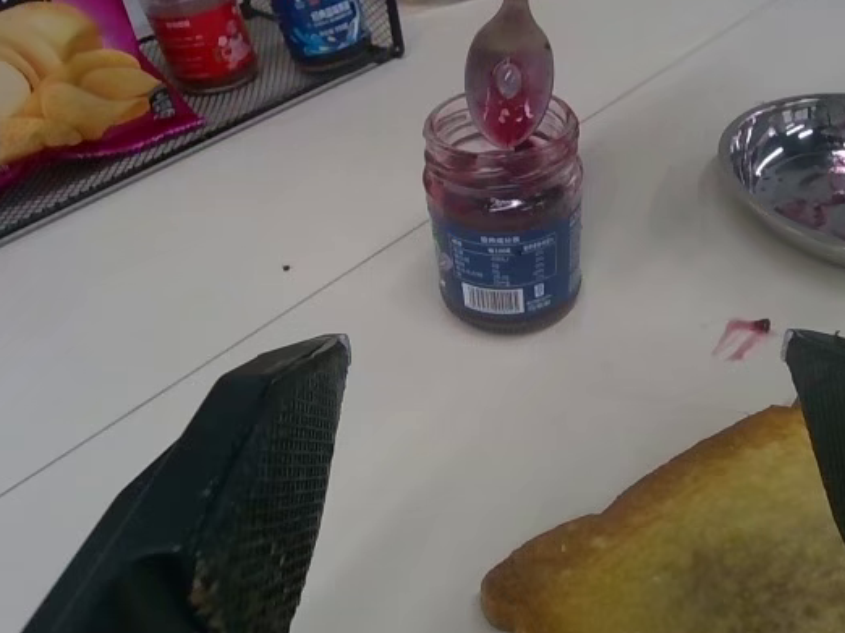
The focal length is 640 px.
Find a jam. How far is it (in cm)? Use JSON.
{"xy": [504, 206], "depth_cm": 21.0}
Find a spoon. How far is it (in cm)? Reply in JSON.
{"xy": [510, 52], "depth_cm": 17.9}
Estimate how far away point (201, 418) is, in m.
0.068
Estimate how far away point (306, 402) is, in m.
0.083
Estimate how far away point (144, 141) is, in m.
0.369
